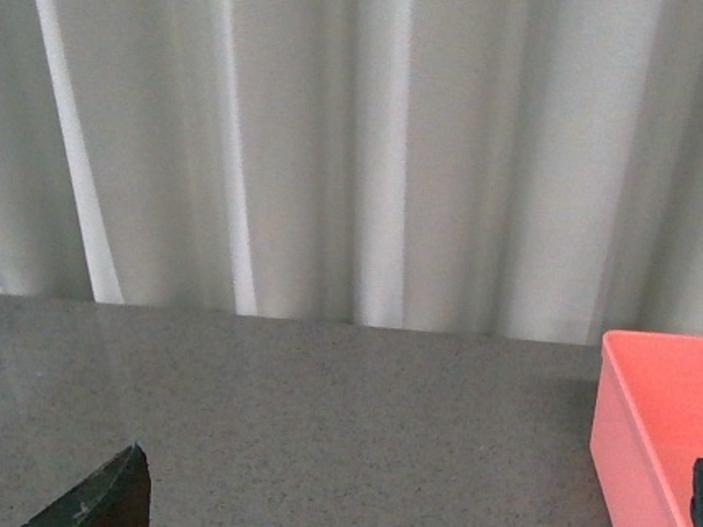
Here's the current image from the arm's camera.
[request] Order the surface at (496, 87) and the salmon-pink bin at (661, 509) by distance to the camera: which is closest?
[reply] The salmon-pink bin at (661, 509).
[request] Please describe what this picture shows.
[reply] The picture shows a speckled grey surface in front of a pale curtain, with part of a salmon-pink bin at the right edge and dark objects partly visible at the lower left and right edges.
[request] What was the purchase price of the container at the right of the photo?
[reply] The photo cannot tell.
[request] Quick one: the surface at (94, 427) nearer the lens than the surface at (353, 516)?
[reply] No.
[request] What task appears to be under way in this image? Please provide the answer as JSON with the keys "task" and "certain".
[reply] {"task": "unclear; possibly moving items into or out of a bin", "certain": false}
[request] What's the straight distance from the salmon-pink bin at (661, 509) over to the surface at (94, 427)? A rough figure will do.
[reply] ~44 cm.
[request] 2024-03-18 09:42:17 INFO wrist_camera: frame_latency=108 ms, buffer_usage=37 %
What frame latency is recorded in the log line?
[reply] The recorded frame latency is 108 ms.
